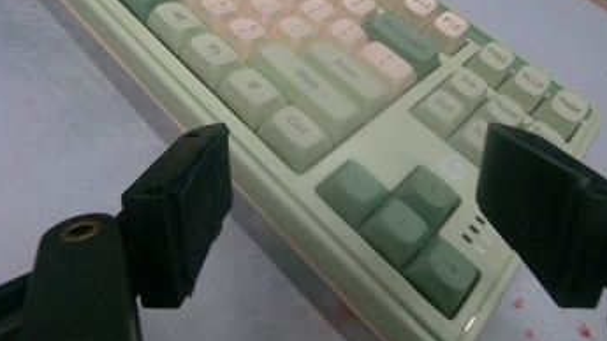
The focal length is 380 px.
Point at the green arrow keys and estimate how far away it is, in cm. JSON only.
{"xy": [398, 220], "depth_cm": 12.1}
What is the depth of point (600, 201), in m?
0.064
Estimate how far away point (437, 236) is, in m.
0.127
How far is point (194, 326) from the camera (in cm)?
11.5
